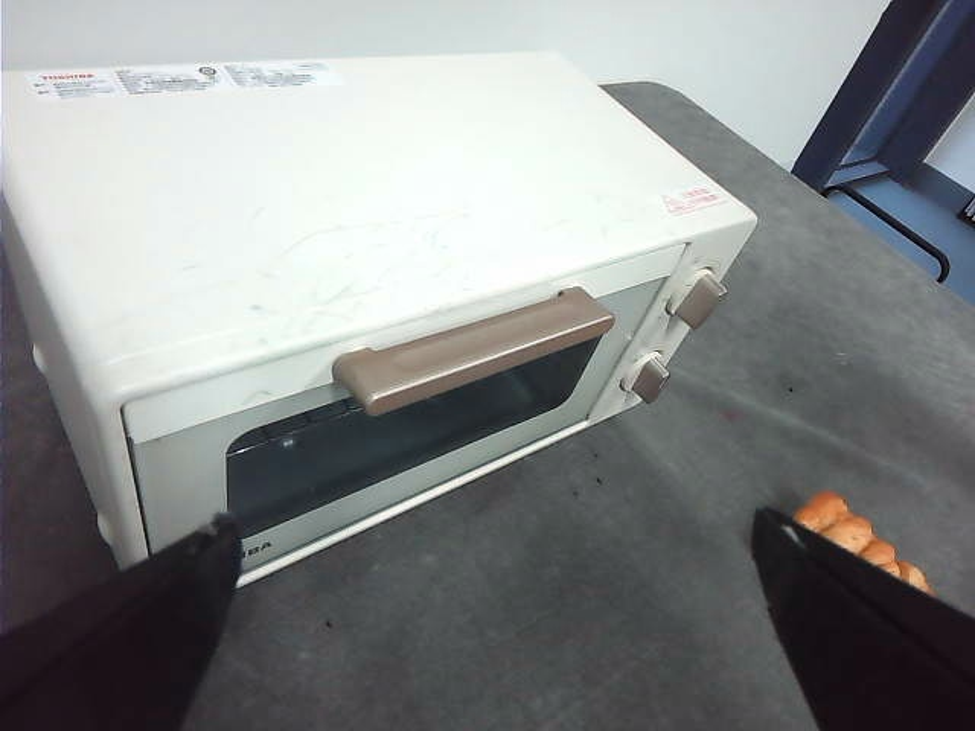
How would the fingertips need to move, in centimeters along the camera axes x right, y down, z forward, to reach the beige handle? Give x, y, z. (-4.0, -2.5, 14.5)
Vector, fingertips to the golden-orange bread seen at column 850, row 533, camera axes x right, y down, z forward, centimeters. (23.9, 8.5, 35.2)
